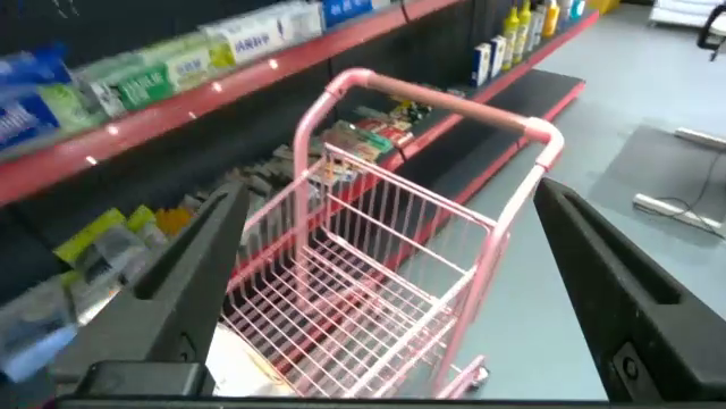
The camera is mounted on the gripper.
Query: Is the surface at (515, 369) in front of the cart located at (442, 102), as seen from the camera?
Result: no
Query: What depth would a depth sensor at the camera report for the surface at (38, 181) in centimeters?
Result: Roughly 52.3 cm from the viewpoint.
Query: how far away is the surface at (580, 372) from the camera in this shot
I need it in centimeters.
Result: It's roughly 112.9 cm from the lens.
Query: Depth check: which is nearer the camera, the surface at (33, 273) or the surface at (394, 142)?
Result: The surface at (33, 273) is nearer the lens.
Query: Could you check which is nearer to the camera, the surface at (547, 359) or the surface at (535, 30)?
Result: The surface at (547, 359).
Query: Judging from the image, how far is the surface at (535, 30) from the cart located at (442, 102) in centimeters?
Result: It comes to 123.1 cm.
